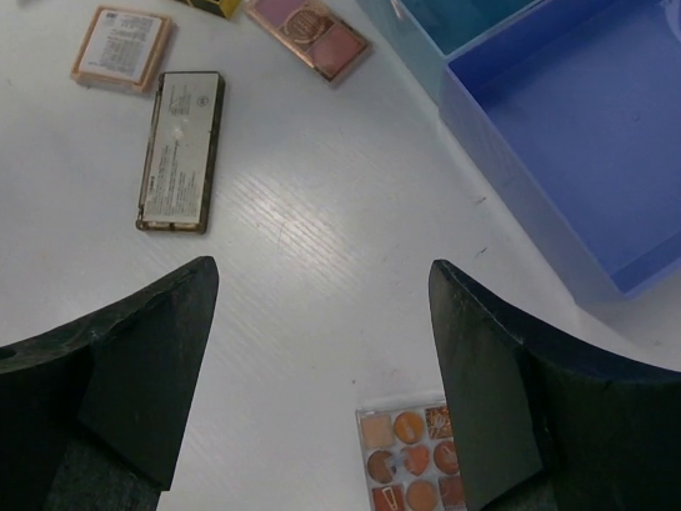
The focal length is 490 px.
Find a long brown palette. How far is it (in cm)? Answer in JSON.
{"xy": [181, 151], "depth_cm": 37.3}
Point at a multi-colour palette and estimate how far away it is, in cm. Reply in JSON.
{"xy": [410, 461], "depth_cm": 30.9}
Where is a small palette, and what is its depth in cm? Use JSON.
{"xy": [123, 46], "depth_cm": 40.4}
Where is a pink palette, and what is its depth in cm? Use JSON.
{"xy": [306, 26], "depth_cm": 38.8}
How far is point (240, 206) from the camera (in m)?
0.37
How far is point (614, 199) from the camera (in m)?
0.33
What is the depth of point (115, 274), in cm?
36.8
